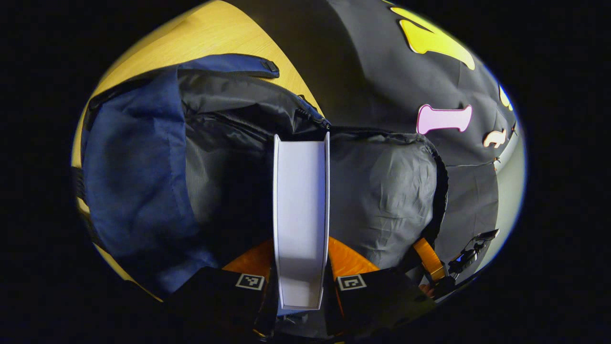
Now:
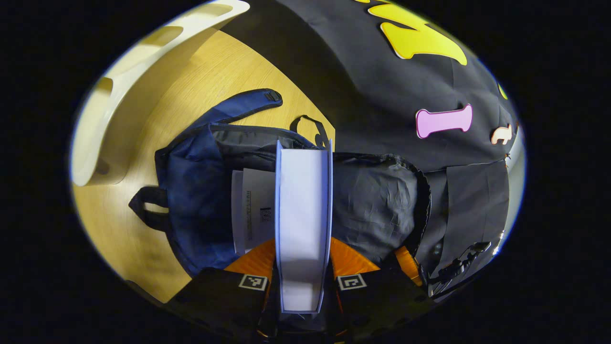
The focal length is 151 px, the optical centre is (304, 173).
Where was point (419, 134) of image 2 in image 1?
[418, 130]
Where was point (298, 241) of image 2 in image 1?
moved
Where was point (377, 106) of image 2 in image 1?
[380, 97]
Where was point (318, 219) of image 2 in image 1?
moved
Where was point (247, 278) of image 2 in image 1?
on the gripper
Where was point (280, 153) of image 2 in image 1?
moved
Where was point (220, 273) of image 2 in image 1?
on the gripper
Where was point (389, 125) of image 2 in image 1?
[388, 118]
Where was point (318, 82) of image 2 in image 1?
[320, 63]
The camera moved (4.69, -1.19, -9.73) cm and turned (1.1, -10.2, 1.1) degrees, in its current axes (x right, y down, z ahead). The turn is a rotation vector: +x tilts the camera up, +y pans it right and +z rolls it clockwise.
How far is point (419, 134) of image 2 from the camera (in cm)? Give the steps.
Match in image 1: (418, 130)
Lens distortion: too large to triangulate
Depth by eye: about 46.7 cm
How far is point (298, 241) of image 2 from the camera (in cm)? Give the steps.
Match in image 1: it moved, so can't triangulate
Depth by eye: about 9.7 cm
